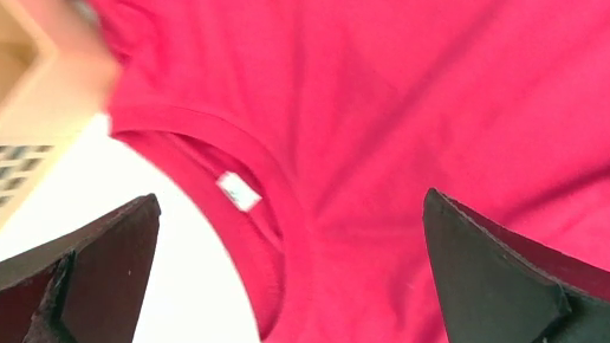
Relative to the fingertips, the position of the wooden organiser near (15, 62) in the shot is higher.
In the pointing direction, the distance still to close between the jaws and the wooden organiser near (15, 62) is 194 mm.
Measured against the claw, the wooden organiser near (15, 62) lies left.
